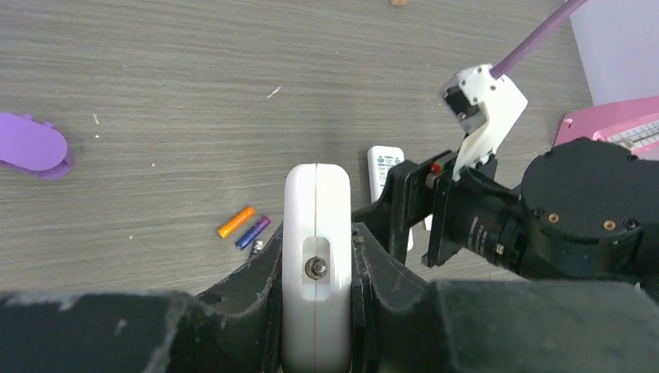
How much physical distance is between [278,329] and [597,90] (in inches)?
35.12

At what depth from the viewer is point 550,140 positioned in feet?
2.137

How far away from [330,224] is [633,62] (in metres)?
0.897

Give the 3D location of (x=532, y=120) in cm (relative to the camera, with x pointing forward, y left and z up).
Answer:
(64.0, -35.6, 11.6)

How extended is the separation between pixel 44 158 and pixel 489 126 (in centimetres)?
34.9

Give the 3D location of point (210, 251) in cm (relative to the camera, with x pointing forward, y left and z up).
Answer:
(37.3, 12.0, -6.5)

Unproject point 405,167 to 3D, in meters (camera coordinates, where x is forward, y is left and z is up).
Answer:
(0.260, -0.054, 0.013)

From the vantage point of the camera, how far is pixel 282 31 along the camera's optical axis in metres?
0.463

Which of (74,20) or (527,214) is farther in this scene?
(74,20)

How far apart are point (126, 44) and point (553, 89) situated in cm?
70.7

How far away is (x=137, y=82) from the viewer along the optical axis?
37.7 cm

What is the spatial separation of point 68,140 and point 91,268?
0.394 ft

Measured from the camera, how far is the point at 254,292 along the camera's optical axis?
7.9 centimetres

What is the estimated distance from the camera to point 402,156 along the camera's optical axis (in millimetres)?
475

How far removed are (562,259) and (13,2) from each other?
0.496m

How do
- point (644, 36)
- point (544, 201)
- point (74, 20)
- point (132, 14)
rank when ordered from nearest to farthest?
1. point (544, 201)
2. point (74, 20)
3. point (132, 14)
4. point (644, 36)

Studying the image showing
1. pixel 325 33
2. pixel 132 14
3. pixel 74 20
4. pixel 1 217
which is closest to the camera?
pixel 1 217

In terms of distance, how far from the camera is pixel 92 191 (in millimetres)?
340

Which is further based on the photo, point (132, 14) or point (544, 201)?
point (132, 14)

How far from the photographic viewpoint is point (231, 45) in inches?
16.93

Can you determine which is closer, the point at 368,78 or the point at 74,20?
the point at 74,20

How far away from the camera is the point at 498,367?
33mm

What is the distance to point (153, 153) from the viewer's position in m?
0.370
